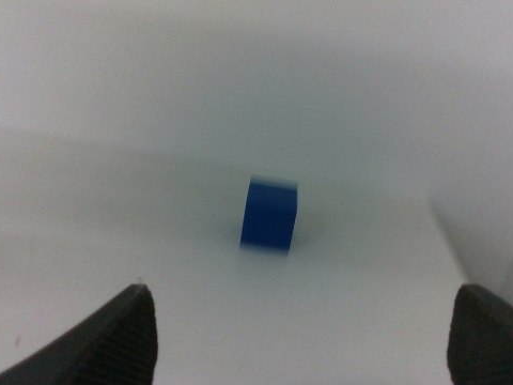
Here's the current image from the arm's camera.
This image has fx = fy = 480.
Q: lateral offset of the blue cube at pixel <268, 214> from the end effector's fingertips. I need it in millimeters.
15 mm to the left.
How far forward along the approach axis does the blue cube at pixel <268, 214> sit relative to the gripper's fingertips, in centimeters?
Around 33.4 cm.
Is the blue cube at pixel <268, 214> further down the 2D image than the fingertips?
No.
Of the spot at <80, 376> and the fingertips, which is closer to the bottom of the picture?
The spot at <80, 376>.
